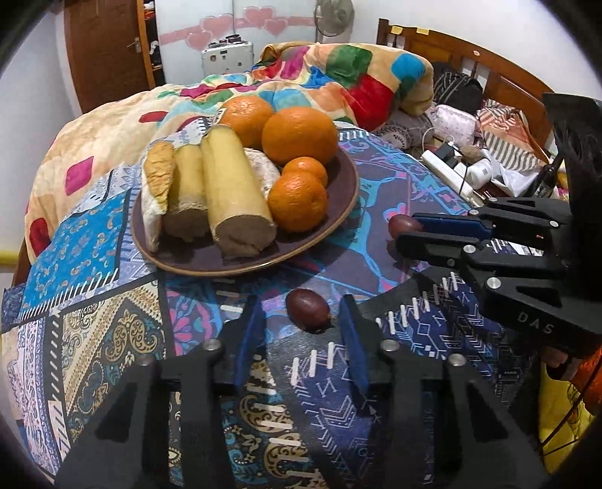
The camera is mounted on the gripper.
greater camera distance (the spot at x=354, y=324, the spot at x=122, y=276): spot at x=122, y=276
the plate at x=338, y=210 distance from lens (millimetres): 150
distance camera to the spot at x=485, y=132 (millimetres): 594
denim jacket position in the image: not visible
